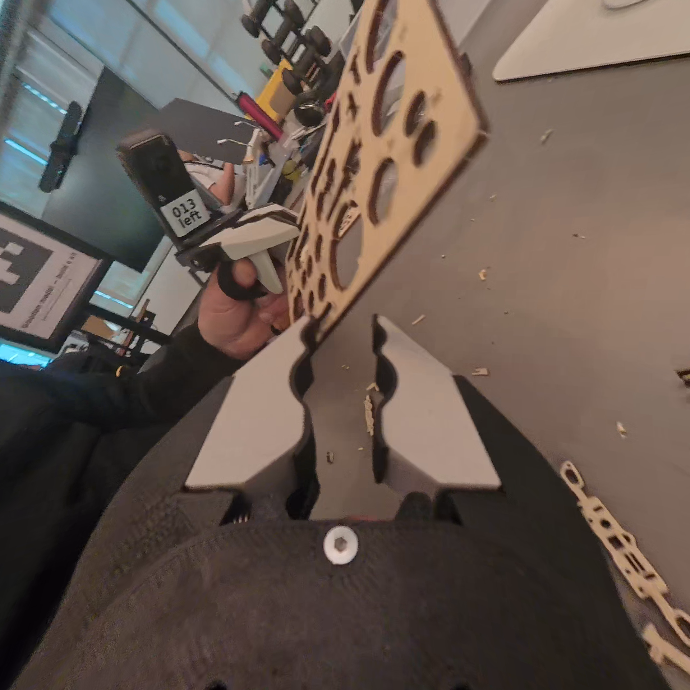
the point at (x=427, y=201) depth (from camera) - 7 centimetres
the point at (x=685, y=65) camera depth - 16 centimetres
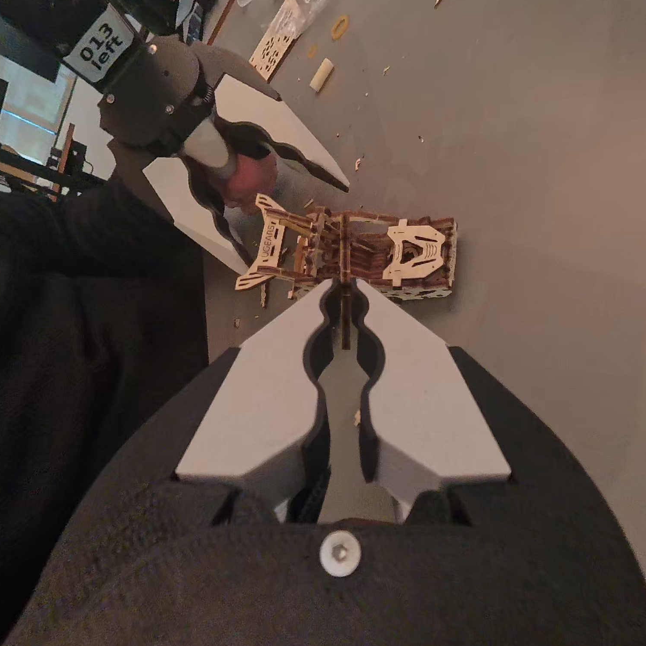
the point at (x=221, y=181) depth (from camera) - 27 centimetres
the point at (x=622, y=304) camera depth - 12 centimetres
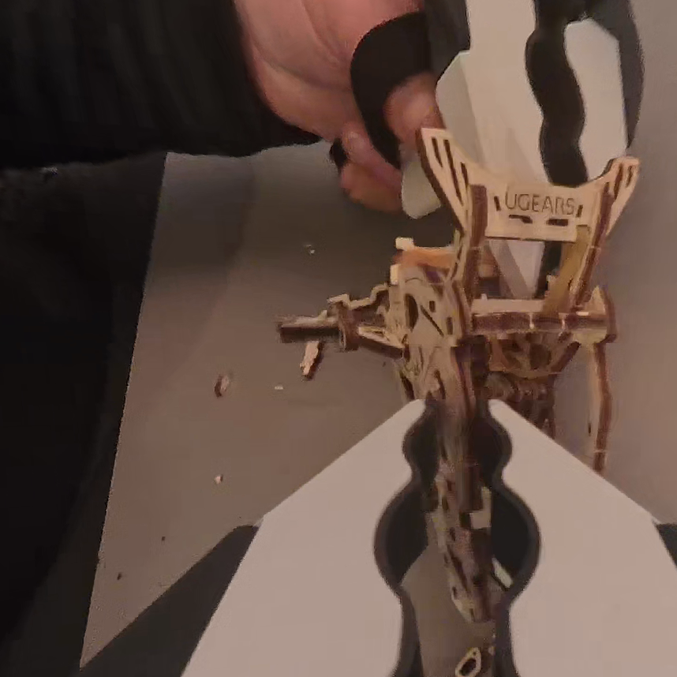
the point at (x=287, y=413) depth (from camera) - 27 centimetres
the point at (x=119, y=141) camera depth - 35 centimetres
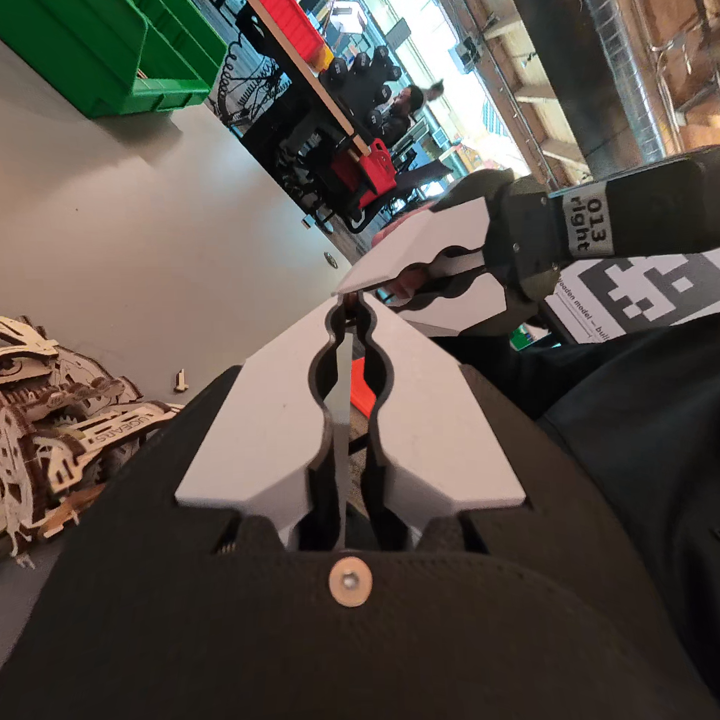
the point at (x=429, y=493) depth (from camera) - 7 centimetres
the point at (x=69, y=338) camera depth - 20 centimetres
